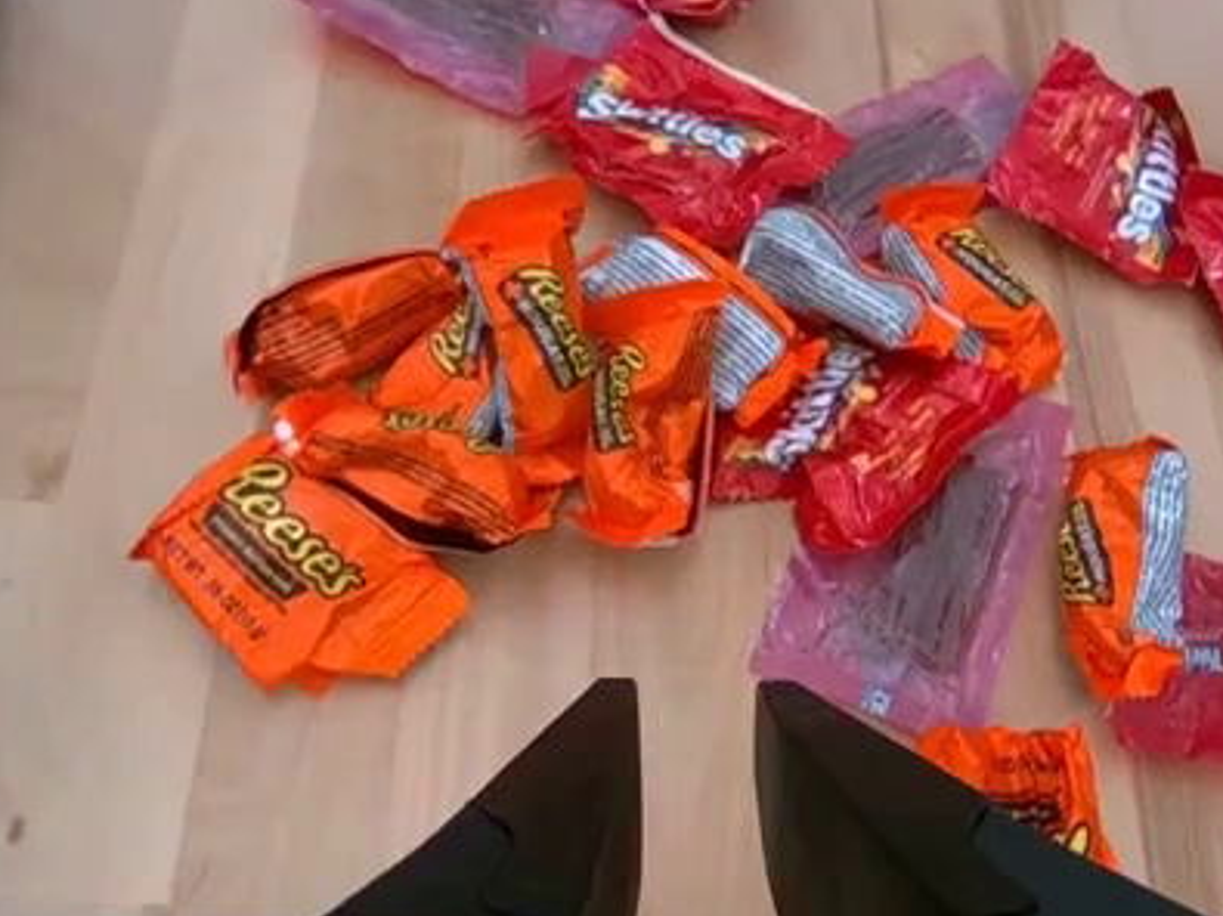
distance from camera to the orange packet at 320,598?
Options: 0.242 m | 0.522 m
0.242 m
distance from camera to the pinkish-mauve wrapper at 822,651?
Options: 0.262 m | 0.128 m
0.262 m
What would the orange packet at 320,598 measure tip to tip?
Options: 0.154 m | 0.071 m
0.071 m
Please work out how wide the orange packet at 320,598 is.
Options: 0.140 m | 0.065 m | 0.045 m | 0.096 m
0.045 m
